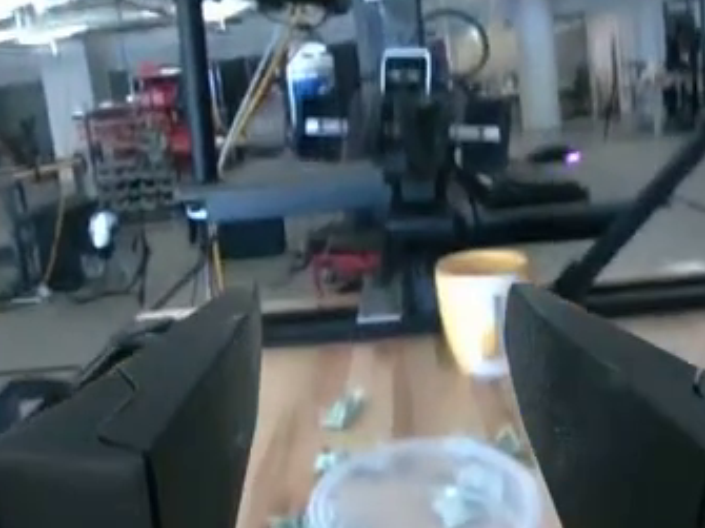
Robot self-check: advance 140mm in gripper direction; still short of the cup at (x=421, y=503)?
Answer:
Yes.
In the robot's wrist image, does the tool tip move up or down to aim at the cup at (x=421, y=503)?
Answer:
Down.
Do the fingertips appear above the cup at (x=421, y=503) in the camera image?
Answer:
Yes.
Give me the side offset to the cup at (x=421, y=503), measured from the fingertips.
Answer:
41mm to the right.
